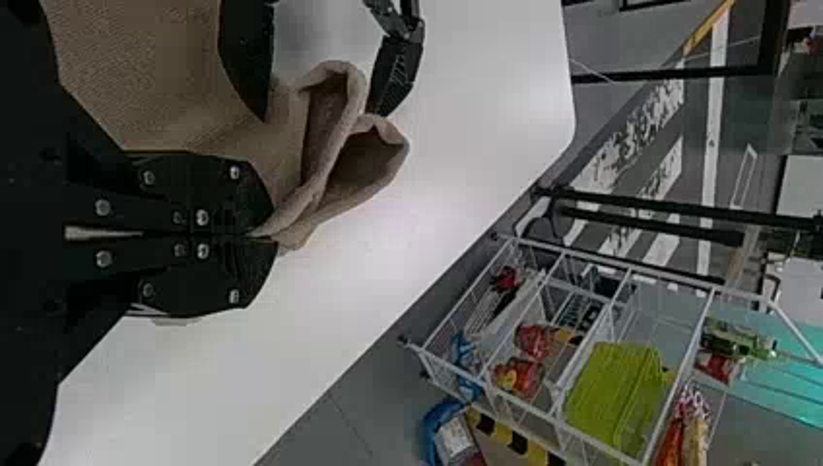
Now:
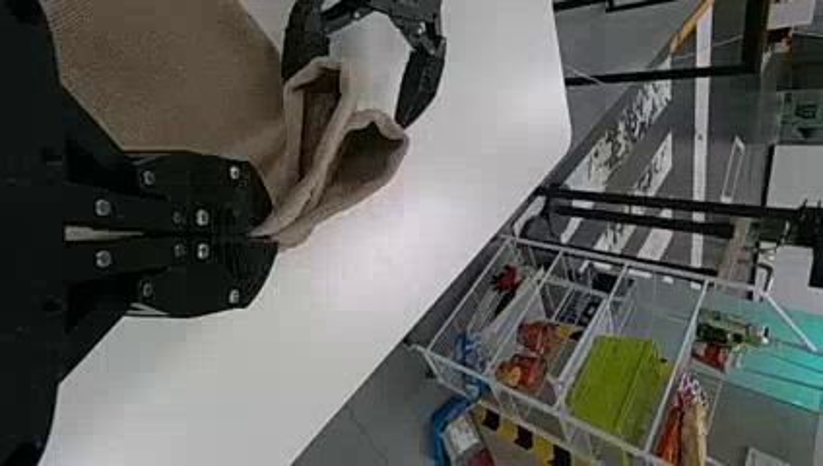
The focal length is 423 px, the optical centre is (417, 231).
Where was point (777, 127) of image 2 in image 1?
[791, 136]
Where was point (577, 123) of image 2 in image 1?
[583, 123]
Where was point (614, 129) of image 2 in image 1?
[623, 131]
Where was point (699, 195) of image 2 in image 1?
[708, 202]
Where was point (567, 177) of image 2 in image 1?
[573, 179]
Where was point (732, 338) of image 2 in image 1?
[738, 350]
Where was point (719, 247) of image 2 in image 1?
[726, 255]
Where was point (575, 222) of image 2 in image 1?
[579, 224]
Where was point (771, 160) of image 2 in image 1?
[783, 170]
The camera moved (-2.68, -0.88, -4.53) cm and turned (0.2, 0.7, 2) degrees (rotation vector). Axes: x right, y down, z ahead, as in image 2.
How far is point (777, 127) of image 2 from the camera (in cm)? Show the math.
Match in image 1: (791, 136)
Lens distortion: small
Without the rotation = (791, 136) rotated by (-0.2, -0.7, -2) degrees = (778, 126)
Shift in x = 778 − 777 = 1 px, too small to triangulate
Depth by eye ≈ 852.9 cm
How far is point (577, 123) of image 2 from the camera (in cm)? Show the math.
Match in image 1: (583, 123)
Lens distortion: small
Without the rotation = (583, 123) rotated by (-0.2, -0.7, -2) degrees = (573, 119)
Shift in x = 573 − 577 = -4 px, too small to triangulate
Depth by eye ≈ 260.4 cm
